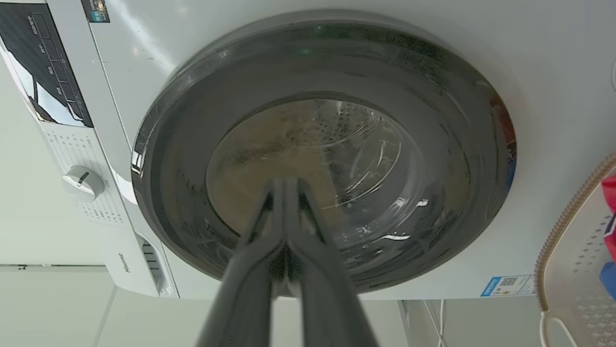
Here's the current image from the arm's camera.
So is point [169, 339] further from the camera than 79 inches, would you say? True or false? False
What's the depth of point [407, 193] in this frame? Close to 22.8 inches.
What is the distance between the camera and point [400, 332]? Approximately 57.2 inches.
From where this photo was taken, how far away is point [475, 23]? 15.7 inches from the camera.
